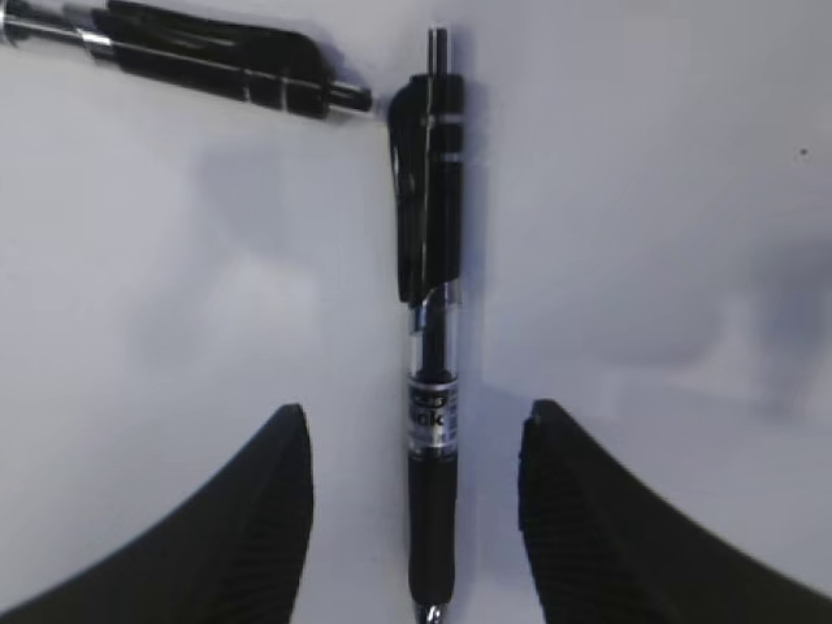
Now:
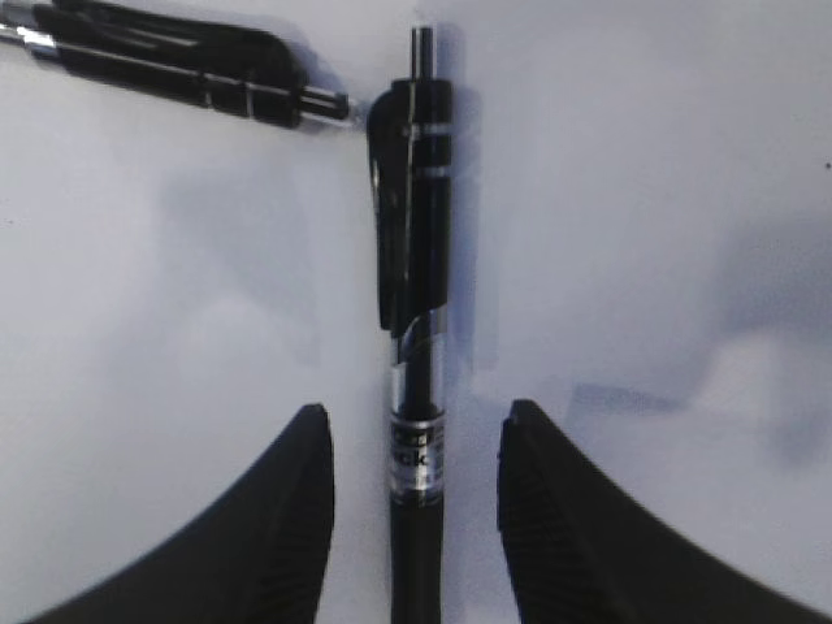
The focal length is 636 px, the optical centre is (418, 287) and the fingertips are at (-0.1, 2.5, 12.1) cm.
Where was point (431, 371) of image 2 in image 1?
[445, 338]
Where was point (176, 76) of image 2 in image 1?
[220, 71]
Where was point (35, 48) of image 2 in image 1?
[94, 47]
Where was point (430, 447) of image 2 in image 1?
[446, 409]
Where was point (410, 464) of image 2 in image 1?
[427, 424]
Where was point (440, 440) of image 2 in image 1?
[453, 402]
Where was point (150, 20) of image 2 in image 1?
[191, 22]
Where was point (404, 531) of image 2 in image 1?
[422, 485]
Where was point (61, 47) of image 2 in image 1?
[118, 46]
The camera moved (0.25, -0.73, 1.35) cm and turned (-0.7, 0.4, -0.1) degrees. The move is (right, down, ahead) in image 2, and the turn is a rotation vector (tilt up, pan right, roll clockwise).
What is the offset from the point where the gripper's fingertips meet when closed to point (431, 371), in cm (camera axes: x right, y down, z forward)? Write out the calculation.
In image 1: (445, 338)
Lens distortion: small
Corrected for the turn = (445, 338) rotated by (0.7, -0.4, 0.1) degrees = (440, 330)
Parallax in y = 330 - 371 = -41 px
Pixels from centre = 330 - 287 = 43 px
Depth = (focal length * move down - pixels from centre * move ahead) / parallax = (636 * (-0.73) - 43 * 1.35) / (-41) = (-464.28 - 58.05) / (-41) = -522.33 / (-41) = 12.7 cm
Right of the camera = (x - centre x) * depth / focal length = (431 - 418) * 12.7 / 636 = 0.3 cm
Down from the camera = (y - centre y) * depth / focal length = (371 - 287) * 12.7 / 636 = 1.7 cm
From the fingertips = (right, down, depth) - fingertips = (0.3, 1.7, 12.7) - (-0.1, 2.5, 12.1) = (0.4, -0.8, 0.6) cm
If I closed now, would that point be between the fingertips? maybe
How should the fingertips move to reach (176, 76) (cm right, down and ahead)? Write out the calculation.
In image 1: (220, 71)
Lens distortion: small
Corrected for the turn = (220, 71) rotated by (0.7, -0.4, 0.1) degrees = (215, 61)
Parallax in x = 215 - 176 = 39 px
Pixels from centre = 215 - 418 = -203 px
Depth = (focal length * move right - pixels from centre * move ahead) / parallax = (636 * 0.25 - (-203) * 1.35) / 39 = (159 - (-274.05)) / 39 = 433.05 / 39 = 11.1 cm
Right of the camera = (x - centre x) * depth / focal length = (176 - 418) * 11.1 / 636 = -4.2 cm
Down from the camera = (y - centre y) * depth / focal length = (76 - 287) * 11.1 / 636 = -3.7 cm
From the fingertips = (right, down, depth) - fingertips = (-4.2, -3.7, 11.1) - (-0.1, 2.5, 12.1) = (-4.1, -6.2, -1.0) cm
If I closed now, would that point be between the fingertips? no
